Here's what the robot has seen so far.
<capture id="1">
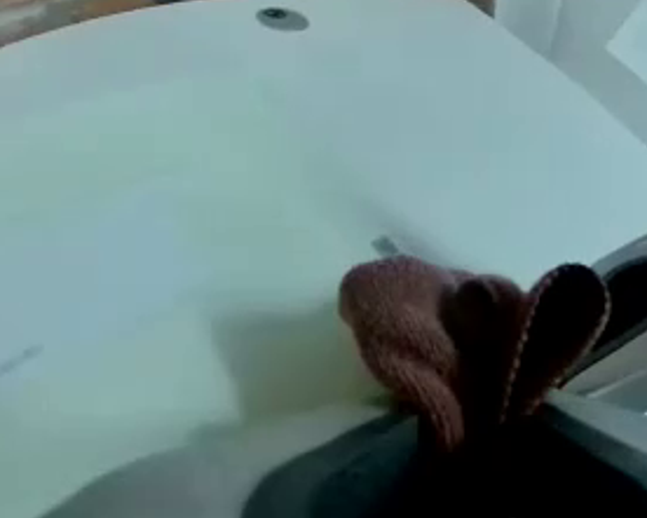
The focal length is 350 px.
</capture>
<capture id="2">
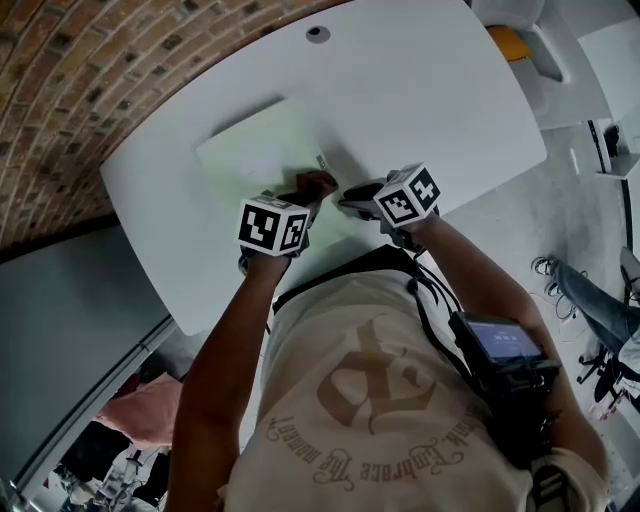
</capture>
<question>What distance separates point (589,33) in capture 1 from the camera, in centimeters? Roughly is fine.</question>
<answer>73 centimetres.</answer>
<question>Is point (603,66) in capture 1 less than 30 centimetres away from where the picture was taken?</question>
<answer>No.</answer>
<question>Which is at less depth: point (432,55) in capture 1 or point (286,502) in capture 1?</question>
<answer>Point (286,502) in capture 1.</answer>
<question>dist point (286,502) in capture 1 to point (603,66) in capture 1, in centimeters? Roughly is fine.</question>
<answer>128 centimetres.</answer>
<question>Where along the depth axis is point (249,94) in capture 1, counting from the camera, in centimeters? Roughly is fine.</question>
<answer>29 centimetres.</answer>
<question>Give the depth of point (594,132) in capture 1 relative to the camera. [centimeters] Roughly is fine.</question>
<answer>40 centimetres.</answer>
